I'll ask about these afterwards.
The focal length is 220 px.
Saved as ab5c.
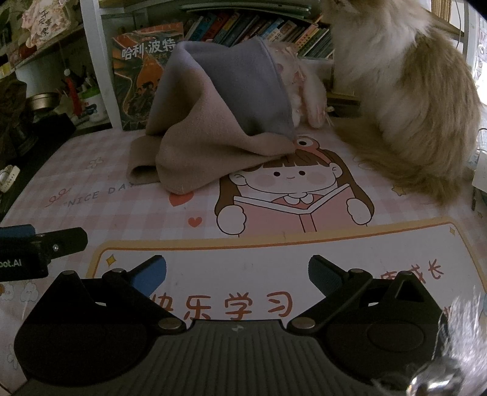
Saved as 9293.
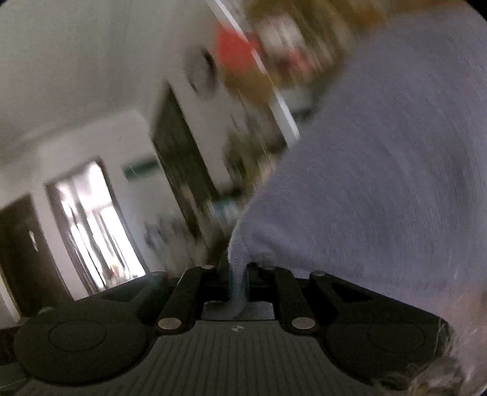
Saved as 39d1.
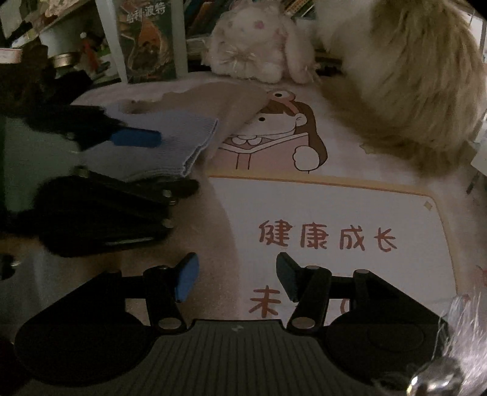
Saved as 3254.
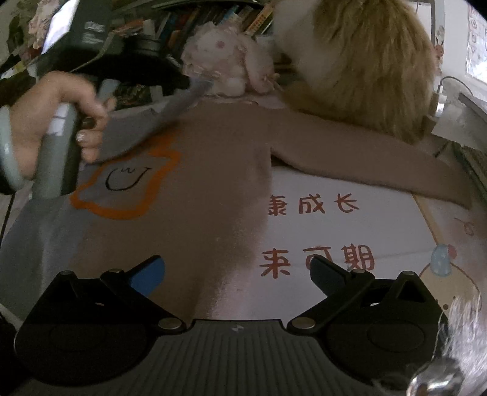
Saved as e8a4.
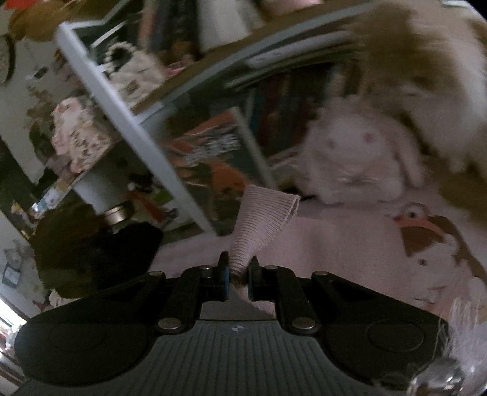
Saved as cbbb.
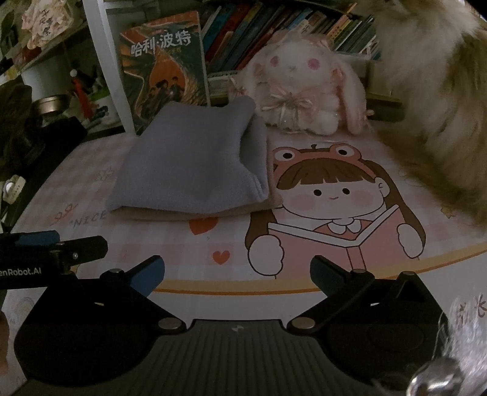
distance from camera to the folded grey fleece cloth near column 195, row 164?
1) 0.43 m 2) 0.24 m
2) 0.24 m
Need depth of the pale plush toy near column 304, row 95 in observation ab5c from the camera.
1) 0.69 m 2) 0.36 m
2) 0.36 m
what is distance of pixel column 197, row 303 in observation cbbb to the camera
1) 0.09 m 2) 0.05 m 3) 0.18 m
3) 0.18 m
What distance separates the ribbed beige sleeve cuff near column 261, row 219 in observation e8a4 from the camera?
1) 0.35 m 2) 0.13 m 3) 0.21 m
2) 0.13 m
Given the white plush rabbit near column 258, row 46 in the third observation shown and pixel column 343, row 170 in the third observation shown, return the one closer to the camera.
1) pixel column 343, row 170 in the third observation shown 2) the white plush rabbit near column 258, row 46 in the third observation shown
1) pixel column 343, row 170 in the third observation shown
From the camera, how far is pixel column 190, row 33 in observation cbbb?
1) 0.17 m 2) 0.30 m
2) 0.30 m
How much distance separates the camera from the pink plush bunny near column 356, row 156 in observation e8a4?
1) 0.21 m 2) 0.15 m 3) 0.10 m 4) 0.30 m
4) 0.30 m
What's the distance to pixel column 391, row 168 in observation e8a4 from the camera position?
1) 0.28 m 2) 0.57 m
1) 0.28 m
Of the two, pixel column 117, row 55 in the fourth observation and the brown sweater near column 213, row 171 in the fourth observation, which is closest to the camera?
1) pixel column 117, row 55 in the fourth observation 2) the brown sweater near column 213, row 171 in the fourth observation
1) pixel column 117, row 55 in the fourth observation
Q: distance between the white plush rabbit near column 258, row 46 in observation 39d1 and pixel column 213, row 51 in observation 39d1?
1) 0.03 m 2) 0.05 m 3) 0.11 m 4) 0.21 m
3) 0.11 m
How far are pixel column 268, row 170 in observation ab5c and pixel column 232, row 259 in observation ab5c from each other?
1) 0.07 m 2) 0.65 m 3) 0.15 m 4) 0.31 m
3) 0.15 m
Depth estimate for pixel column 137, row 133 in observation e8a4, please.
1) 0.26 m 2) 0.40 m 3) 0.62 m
2) 0.40 m
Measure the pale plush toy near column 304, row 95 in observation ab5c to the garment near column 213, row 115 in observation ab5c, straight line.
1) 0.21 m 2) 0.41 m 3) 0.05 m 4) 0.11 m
1) 0.21 m
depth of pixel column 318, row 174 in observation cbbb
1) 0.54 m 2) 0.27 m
2) 0.27 m
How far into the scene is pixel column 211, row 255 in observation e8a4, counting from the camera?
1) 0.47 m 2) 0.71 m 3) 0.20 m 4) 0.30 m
1) 0.47 m
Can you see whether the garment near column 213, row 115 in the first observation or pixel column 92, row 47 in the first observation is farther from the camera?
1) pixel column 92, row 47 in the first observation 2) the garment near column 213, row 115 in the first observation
1) pixel column 92, row 47 in the first observation
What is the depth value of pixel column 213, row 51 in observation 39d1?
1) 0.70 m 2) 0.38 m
2) 0.38 m
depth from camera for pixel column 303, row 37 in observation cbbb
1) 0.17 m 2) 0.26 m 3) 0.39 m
2) 0.26 m
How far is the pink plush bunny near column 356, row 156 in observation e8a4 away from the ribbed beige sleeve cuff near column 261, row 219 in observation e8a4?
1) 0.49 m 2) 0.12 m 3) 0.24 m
3) 0.24 m
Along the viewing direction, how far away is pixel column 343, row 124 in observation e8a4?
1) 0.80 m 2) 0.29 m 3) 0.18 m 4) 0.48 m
2) 0.29 m
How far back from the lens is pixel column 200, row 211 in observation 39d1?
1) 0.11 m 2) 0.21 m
2) 0.21 m
